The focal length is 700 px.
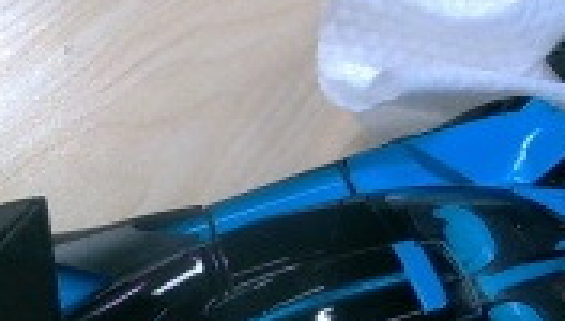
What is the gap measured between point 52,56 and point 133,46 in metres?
0.021

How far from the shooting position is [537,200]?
112 millimetres

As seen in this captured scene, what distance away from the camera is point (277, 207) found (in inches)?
4.53

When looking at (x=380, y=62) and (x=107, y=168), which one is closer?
(x=380, y=62)

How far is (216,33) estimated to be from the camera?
180 mm

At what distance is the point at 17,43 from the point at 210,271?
0.356ft

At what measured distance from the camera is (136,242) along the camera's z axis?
0.356ft

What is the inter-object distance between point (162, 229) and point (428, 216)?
1.68 inches

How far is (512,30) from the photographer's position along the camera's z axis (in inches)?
5.24

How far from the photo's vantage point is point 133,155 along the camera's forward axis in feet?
0.516

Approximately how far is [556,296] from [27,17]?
0.498 feet

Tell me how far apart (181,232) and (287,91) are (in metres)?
0.064

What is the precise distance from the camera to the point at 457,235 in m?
0.106

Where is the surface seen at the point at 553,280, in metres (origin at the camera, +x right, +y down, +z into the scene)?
(0.040, 0.018, 0.101)

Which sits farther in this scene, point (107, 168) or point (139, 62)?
point (139, 62)

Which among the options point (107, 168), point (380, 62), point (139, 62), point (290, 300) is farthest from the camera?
point (139, 62)

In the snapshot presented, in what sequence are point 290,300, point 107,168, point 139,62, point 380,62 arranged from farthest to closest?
1. point 139,62
2. point 107,168
3. point 380,62
4. point 290,300

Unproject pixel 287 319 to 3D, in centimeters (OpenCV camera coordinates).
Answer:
(0.1, 2.2, 9.7)

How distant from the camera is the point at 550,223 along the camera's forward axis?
0.109m

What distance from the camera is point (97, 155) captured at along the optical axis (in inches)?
6.24

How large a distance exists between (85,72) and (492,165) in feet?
0.343

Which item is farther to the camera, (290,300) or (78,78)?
(78,78)

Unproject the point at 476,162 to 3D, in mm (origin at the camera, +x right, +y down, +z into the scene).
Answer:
(33, 0, 119)
